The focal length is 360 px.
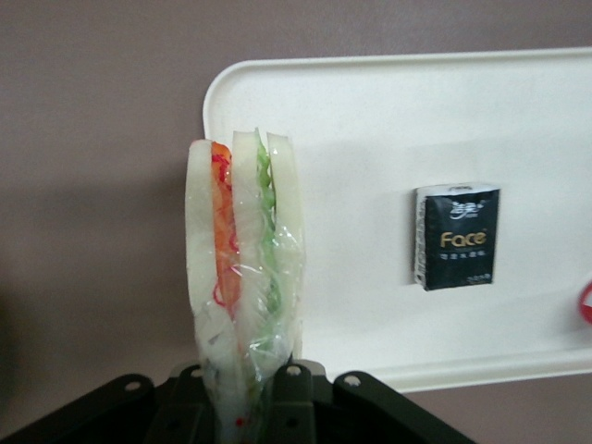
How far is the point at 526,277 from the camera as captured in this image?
0.299 meters

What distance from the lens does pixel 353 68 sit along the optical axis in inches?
9.61

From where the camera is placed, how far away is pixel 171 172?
25.6 cm

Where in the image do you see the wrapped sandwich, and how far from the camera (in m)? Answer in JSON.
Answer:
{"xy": [242, 268], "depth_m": 0.120}

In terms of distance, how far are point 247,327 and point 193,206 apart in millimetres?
45

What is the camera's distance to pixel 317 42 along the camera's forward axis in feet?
0.788

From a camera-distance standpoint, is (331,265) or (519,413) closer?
(331,265)

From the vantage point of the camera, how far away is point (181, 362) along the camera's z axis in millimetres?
299

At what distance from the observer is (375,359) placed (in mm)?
310

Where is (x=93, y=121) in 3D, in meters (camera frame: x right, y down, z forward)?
(-0.140, -0.072, 0.243)

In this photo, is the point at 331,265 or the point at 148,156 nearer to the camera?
the point at 148,156

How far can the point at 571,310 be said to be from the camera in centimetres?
31.2

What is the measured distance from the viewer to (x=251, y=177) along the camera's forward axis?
0.129m

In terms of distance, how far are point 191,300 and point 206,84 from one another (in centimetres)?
17.6

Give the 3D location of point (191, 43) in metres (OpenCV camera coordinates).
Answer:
(-0.071, -0.120, 0.235)

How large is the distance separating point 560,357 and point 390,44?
31.0 centimetres

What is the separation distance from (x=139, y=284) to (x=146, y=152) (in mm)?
102

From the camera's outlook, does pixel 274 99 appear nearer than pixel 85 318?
Yes
